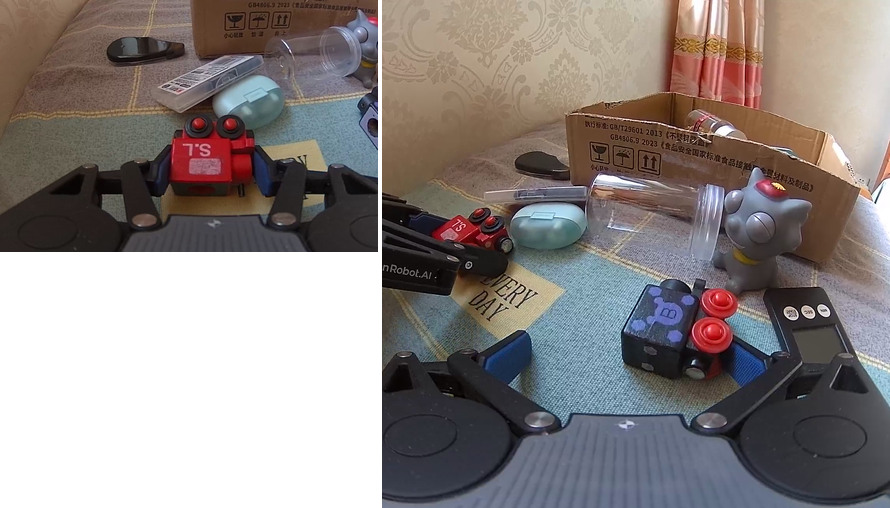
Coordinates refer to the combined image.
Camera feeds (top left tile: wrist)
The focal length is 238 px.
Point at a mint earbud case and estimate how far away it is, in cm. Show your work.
Position in the image: (248, 102)
Edge pixels: (238, 81), (261, 126)
Span in pixels = √((261 − 238)² + (126 − 81)²) = 51 px
Actual span ≈ 4.1 cm
Distance = focal length × actual span ÷ span in pixels = 238 × 4.1 ÷ 51 = 19.1 cm
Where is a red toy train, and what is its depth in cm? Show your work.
Position in the image: (207, 161)
Edge pixels: (170, 155), (251, 155)
Span in pixels = 251 − 170 = 81 px
Actual span ≈ 4.7 cm
Distance = focal length × actual span ÷ span in pixels = 238 × 4.7 ÷ 81 = 13.8 cm
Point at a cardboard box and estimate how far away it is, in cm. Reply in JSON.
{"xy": [280, 21], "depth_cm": 22.8}
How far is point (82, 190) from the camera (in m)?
0.070
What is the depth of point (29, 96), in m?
0.201
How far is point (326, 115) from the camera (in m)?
0.198
